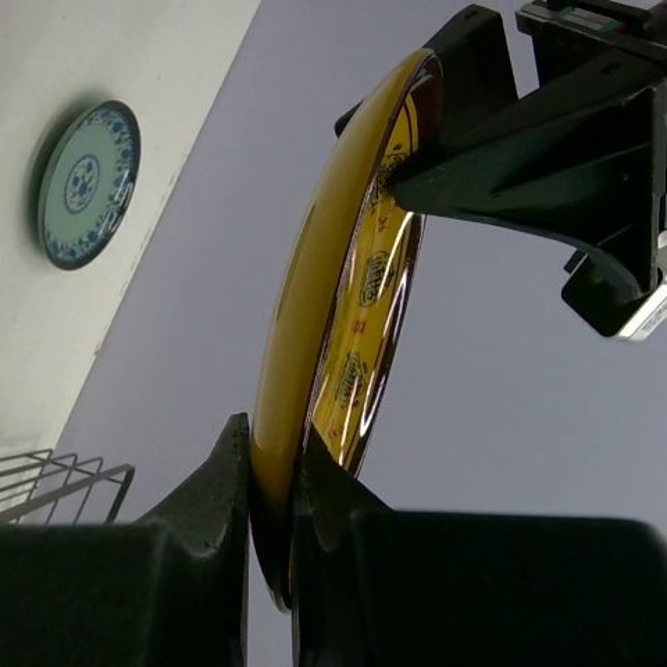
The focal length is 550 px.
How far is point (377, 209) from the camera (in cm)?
18.4
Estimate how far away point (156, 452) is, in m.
0.67
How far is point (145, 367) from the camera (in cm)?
68.1
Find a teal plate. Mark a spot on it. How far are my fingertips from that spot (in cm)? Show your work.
Where the fingertips would meet: at (266, 423), depth ≈ 14.9 cm
Teal plate: at (89, 179), depth ≈ 48.0 cm
Ahead = object depth - fingertip depth = 48.0 - 14.9 = 33.1 cm
Right of the fingertips ≈ -16.0 cm
Down from the fingertips ≈ -16.2 cm
Total distance = √(ahead² + right² + down²) = √(33.1² + (-16.0)² + (-16.2)²) = 40.2 cm
